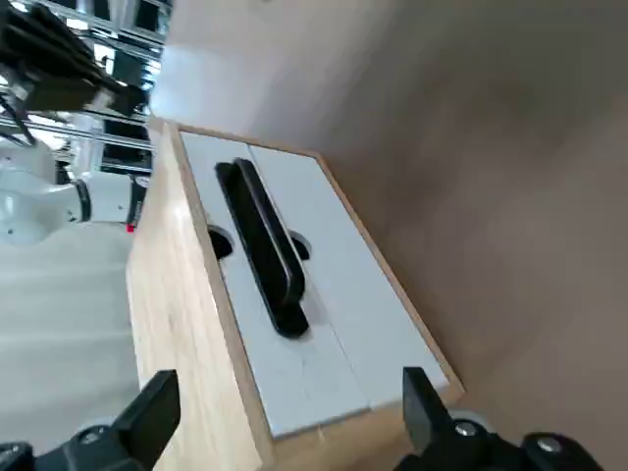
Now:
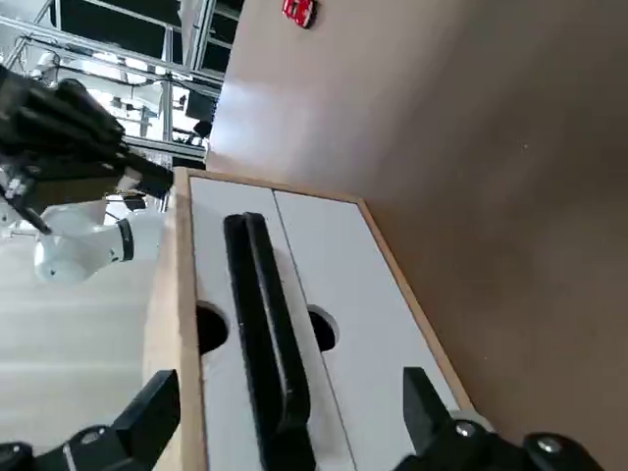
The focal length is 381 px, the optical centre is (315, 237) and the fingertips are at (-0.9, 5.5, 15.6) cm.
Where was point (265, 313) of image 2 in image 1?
[265, 228]
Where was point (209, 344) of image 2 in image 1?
[220, 254]
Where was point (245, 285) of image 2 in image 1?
[241, 213]
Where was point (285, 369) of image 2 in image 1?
[286, 262]
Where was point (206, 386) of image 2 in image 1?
[226, 280]
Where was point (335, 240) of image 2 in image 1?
[301, 185]
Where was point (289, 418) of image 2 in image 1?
[292, 294]
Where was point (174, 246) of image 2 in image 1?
[178, 185]
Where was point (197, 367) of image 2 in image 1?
[217, 267]
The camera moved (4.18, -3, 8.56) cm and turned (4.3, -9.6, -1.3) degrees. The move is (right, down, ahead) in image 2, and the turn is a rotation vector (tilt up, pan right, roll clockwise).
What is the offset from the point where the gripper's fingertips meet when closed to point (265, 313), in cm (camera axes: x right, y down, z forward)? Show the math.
In image 1: (265, 228)
Lens distortion: small
With the camera's turn undone = (265, 228) rotated by (-4.3, 9.6, 1.3) degrees = (329, 256)
Disparity in x = 329 - 265 = 64 px
Pixels from centre = 329 - 315 = 14 px
Depth = (focal length * move right - pixels from centre * move ahead) / disparity = (381 * 4.18 - 14 * 8.56) / 64 = (1592.58 - 119.84) / 64 = 1472.74 / 64 = 23.0 cm
Right of the camera = (x - centre x) * depth / focal length = (265 - 315) * 23.0 / 381 = -3.0 cm
Down from the camera = (y - centre y) * depth / focal length = (313 - 237) * 23.0 / 381 = 4.6 cm
Offset = (right, down, depth) - fingertips = (-3.0, 4.6, 23.0) - (-0.9, 5.5, 15.6) = (-2.1, -0.9, 7.4) cm
Would closing now pinch that exact spot? no
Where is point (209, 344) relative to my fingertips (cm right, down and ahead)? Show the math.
In image 1: (220, 254)
Lens distortion: small
With the camera's turn undone = (220, 254) rotated by (-4.3, 9.6, 1.3) degrees = (285, 281)
Disparity in x = 285 - 209 = 76 px
Pixels from centre = 285 - 315 = -30 px
Depth = (focal length * move right - pixels from centre * move ahead) / disparity = (381 * 4.18 - (-30) * 8.56) / 76 = (1592.58 - (-256.8)) / 76 = 1849.38 / 76 = 24.3 cm
Right of the camera = (x - centre x) * depth / focal length = (209 - 315) * 24.3 / 381 = -6.8 cm
Down from the camera = (y - centre y) * depth / focal length = (344 - 237) * 24.3 / 381 = 6.8 cm
Offset = (right, down, depth) - fingertips = (-6.8, 6.8, 24.3) - (-0.9, 5.5, 15.6) = (-5.9, 1.3, 8.7) cm
Would closing now pinch that exact spot? no
